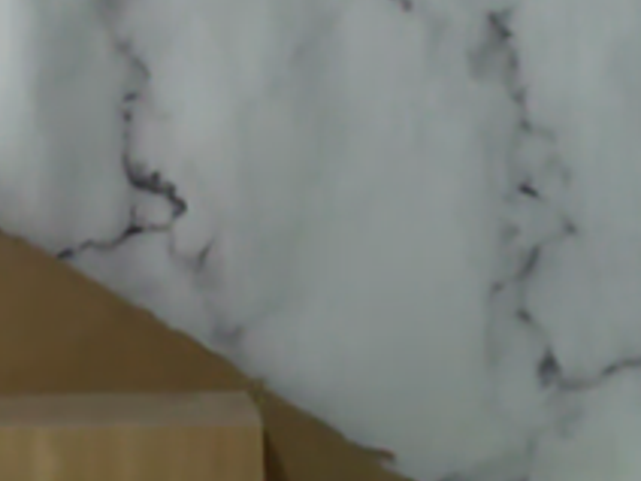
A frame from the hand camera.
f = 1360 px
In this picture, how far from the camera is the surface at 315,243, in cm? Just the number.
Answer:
30.7
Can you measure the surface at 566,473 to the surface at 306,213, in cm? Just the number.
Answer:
7.9
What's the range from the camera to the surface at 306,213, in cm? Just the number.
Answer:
30.7
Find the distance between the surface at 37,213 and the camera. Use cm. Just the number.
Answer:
30.1
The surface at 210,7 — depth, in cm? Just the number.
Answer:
30.4
